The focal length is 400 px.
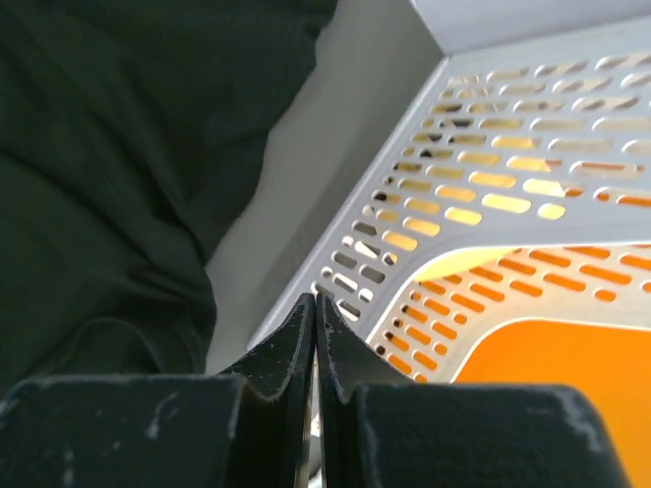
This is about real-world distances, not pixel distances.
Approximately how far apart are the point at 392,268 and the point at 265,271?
0.087 metres

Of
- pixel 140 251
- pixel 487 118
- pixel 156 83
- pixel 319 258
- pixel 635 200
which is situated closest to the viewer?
pixel 635 200

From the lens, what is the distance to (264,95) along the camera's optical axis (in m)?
0.211

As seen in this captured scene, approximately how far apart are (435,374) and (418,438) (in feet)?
0.803

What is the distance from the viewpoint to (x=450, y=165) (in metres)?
0.236

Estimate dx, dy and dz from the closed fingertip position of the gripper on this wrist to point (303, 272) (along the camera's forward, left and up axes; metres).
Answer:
(0.121, 0.011, 0.003)

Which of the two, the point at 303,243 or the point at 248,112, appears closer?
the point at 248,112

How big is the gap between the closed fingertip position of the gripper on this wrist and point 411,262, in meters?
0.079

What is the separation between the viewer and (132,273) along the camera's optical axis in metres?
0.208

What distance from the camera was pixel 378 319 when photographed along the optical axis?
20.6 centimetres

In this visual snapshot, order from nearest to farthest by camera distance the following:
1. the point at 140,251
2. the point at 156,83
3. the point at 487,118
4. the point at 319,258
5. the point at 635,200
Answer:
the point at 635,200, the point at 156,83, the point at 140,251, the point at 487,118, the point at 319,258

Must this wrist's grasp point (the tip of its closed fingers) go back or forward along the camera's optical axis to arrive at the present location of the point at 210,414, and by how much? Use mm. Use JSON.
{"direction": "back", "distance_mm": 117}

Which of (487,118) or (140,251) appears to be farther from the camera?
(487,118)

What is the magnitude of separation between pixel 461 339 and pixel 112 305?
0.682 feet

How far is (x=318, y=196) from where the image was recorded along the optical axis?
26.6 cm

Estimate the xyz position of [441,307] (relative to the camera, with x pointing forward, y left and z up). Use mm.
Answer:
(282, -83, -43)

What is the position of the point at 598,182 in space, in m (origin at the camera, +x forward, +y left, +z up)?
(0.171, -0.119, 0.028)

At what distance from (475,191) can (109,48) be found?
7.47 inches

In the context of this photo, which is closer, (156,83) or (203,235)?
(156,83)

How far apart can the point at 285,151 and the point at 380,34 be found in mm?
101

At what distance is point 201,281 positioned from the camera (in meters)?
0.219

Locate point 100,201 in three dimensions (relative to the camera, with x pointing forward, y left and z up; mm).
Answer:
(196, 112, 23)

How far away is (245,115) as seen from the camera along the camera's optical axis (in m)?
0.211

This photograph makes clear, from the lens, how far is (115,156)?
0.193 m

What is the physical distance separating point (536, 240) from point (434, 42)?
0.179 meters

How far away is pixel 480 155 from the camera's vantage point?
0.228m

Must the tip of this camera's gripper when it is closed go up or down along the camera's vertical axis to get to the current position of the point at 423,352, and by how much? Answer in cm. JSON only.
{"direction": "down", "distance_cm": 5.2}
